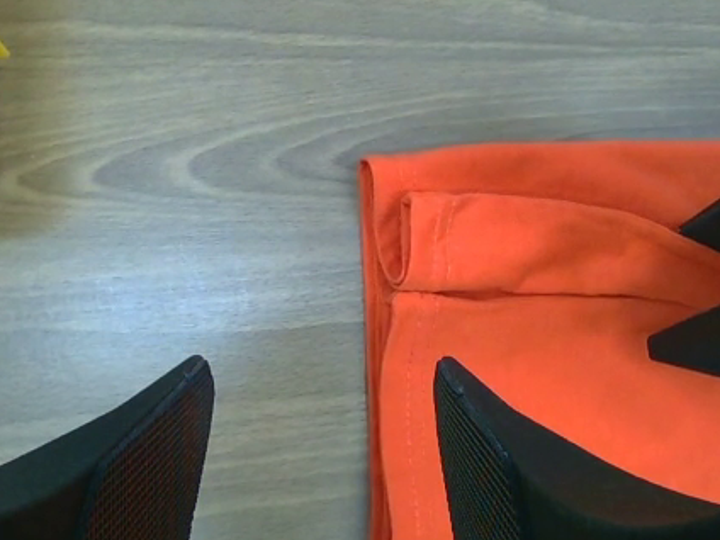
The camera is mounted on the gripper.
What's the 3D distance pixel (620,338) to pixel (31,469)? Roughly is fine.
240 millimetres
distance from camera to pixel (31,469)? Roughly is fine.
83 millimetres
How far does pixel (620,338) lie from the point of view of this shot? Roughly is fine.
272 millimetres
